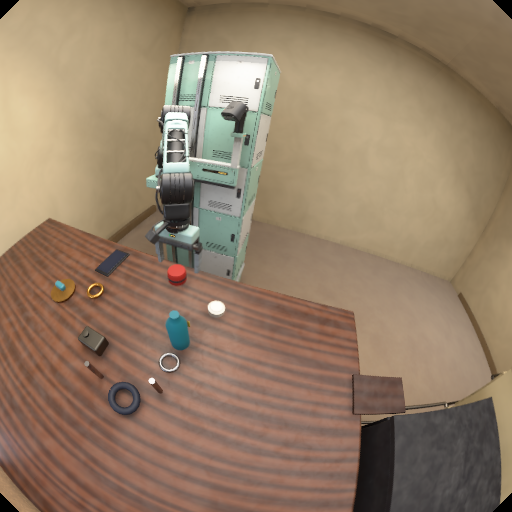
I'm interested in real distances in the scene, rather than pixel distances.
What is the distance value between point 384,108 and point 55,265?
3111 mm

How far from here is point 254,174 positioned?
3.860 ft

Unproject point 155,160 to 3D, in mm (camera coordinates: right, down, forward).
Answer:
(-1311, -1246, 2331)

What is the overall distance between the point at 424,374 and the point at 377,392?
5.153ft

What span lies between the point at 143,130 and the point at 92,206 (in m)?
1.05

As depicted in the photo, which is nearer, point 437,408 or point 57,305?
point 57,305

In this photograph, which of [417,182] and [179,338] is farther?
[417,182]

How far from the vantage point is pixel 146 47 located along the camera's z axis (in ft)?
3.88

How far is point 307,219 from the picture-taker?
2.72 m

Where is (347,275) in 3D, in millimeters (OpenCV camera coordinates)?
(1062, 226, 2276)

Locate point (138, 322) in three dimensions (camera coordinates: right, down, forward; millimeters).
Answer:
(-385, 218, 591)

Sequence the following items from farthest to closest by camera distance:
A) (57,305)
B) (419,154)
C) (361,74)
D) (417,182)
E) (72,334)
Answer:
1. (417,182)
2. (419,154)
3. (361,74)
4. (57,305)
5. (72,334)

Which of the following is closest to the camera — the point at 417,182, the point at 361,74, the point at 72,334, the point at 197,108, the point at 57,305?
the point at 72,334

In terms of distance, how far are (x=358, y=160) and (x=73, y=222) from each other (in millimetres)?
3063

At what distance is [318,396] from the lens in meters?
0.50

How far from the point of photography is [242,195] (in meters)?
1.13

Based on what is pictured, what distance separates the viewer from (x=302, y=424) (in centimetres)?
43.0

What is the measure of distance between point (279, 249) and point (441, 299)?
259.1 cm

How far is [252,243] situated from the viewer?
2444mm

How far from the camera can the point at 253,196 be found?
54.23 inches

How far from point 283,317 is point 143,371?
497mm

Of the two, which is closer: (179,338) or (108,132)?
(179,338)

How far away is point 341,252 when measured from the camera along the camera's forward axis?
2.65 metres
